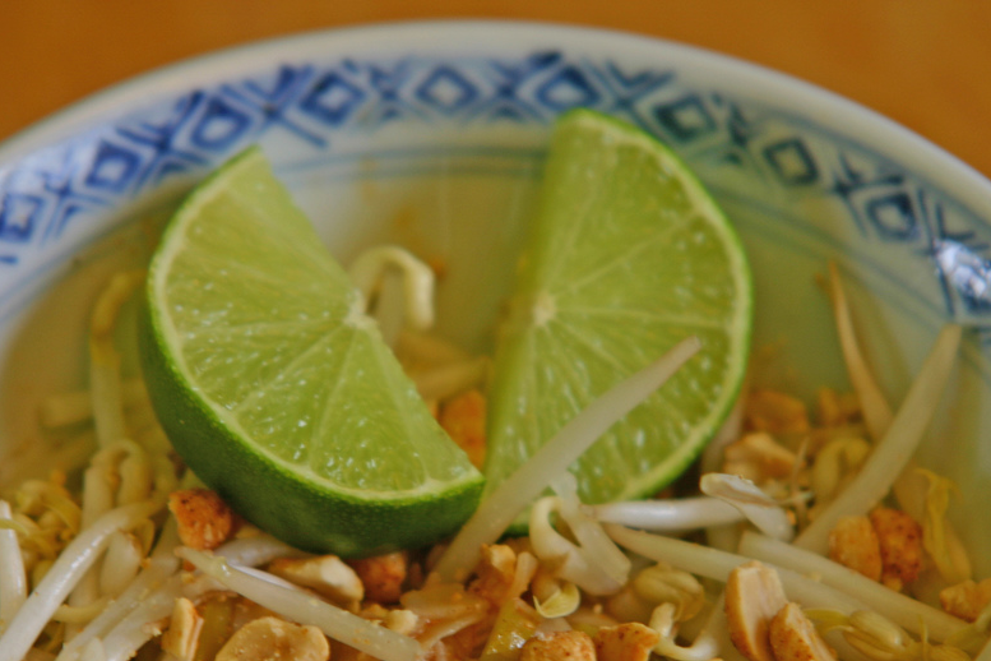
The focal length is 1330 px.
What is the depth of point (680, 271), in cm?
18.2
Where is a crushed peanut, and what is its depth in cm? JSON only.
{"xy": [269, 659], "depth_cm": 15.2}
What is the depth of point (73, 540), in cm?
16.6
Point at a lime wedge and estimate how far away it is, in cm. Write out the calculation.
Position in the image: (287, 380)
Edge pixels: (181, 208), (397, 545)
Size in pixels = √((397 − 181)² + (545 − 208)²) = 400 px
Physical size ≈ 5.0 cm
Distance = focal length × physical size ÷ size in pixels = 1330 × 5.0 ÷ 400 = 16.6 cm
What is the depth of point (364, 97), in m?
0.185
